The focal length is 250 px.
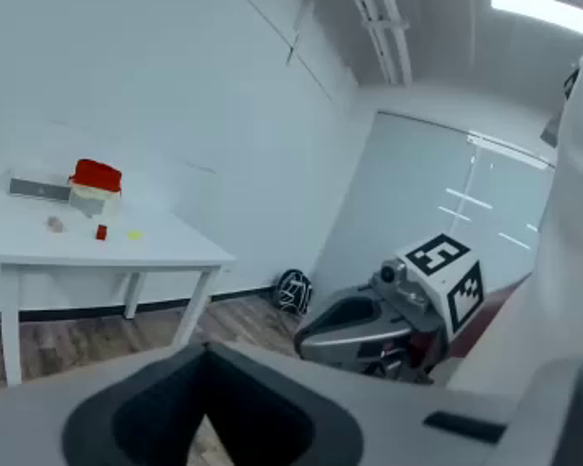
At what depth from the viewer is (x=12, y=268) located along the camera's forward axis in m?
0.32

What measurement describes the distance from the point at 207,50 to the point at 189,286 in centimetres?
152.3

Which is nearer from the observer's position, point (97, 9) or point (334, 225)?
point (97, 9)

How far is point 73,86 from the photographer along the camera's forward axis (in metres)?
0.61

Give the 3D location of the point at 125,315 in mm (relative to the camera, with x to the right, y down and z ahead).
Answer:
(-967, 529, 1226)

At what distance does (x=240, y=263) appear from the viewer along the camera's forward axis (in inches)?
80.27

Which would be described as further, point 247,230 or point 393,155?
point 393,155

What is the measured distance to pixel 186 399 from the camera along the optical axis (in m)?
0.08

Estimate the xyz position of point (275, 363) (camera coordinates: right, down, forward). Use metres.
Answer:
(-0.004, 0.052, 0.094)

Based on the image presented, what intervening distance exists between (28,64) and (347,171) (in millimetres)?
2817

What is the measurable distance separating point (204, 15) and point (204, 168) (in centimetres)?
84.2

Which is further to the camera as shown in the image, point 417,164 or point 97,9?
point 417,164

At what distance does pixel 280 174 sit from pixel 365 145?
126.8 cm

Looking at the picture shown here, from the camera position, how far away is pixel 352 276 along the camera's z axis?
2.73 meters

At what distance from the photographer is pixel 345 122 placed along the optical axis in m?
2.73

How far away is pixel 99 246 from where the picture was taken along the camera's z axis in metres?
0.54

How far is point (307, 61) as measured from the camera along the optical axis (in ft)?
5.90
